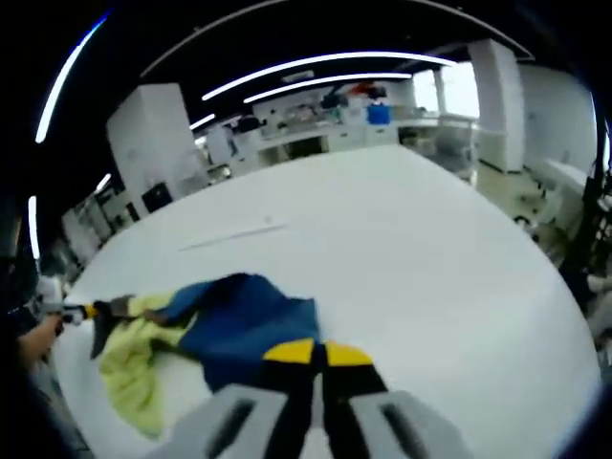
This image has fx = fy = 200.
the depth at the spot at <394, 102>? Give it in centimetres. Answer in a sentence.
It's roughly 460.6 centimeters from the lens.
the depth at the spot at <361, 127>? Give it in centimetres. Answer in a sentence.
It's roughly 185.1 centimeters from the lens.
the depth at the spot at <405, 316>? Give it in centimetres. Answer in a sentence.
It's roughly 18.5 centimeters from the lens.
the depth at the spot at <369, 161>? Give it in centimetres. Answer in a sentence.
It's roughly 63.8 centimeters from the lens.
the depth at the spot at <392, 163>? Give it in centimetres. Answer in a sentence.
It's roughly 58.4 centimeters from the lens.
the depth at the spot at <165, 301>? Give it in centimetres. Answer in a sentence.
It's roughly 26.3 centimeters from the lens.
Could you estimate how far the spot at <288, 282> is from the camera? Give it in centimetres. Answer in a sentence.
The spot at <288, 282> sits about 26.5 centimeters away.
